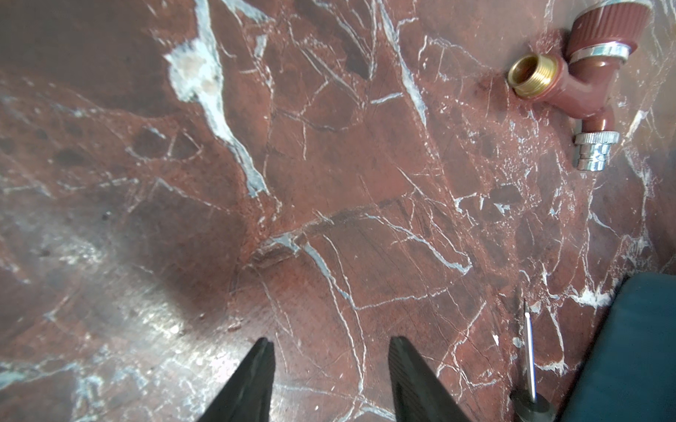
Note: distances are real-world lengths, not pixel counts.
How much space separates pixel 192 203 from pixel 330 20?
10.8cm

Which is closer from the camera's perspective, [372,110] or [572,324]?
[372,110]

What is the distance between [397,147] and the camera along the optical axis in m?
0.147

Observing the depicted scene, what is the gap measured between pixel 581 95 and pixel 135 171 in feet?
0.881

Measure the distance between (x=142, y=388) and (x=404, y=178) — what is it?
0.161 m

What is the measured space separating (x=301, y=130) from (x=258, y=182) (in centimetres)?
3.2

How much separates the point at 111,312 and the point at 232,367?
5.7cm

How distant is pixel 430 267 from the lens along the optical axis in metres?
0.165

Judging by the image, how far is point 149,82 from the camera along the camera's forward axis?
0.323 feet

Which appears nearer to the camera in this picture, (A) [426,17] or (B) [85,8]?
(B) [85,8]

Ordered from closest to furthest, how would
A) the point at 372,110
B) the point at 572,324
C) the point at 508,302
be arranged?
the point at 372,110, the point at 508,302, the point at 572,324

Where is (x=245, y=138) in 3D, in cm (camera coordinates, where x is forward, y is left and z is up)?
(11.5, 4.3, 3.2)

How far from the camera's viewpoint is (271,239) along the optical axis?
0.124 m

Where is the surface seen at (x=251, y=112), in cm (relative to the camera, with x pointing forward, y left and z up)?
(11.4, 4.1, 4.3)

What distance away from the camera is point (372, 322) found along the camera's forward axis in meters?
0.152

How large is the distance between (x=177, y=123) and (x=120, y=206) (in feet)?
0.128

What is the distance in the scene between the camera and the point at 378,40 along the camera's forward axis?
136 mm

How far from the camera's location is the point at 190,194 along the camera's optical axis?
108mm

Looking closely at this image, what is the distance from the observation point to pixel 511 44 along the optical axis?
176 millimetres

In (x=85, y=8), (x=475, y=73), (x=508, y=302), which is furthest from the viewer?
(x=508, y=302)

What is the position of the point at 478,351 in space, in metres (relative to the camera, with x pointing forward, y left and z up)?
(0.190, -0.104, -0.098)

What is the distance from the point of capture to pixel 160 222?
0.105m

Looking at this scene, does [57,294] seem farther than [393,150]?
No
